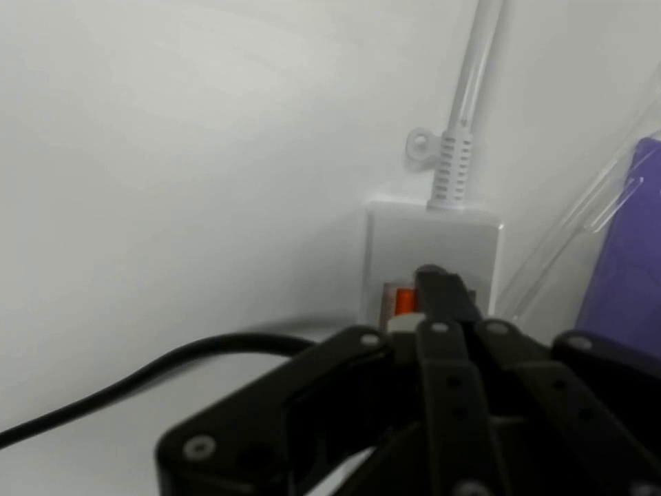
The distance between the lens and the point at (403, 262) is 0.208m.
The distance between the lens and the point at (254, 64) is 0.205m.
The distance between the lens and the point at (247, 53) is 0.205m.
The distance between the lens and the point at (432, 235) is 0.206m.
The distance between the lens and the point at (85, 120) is 0.214m.
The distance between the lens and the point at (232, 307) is 0.223m.
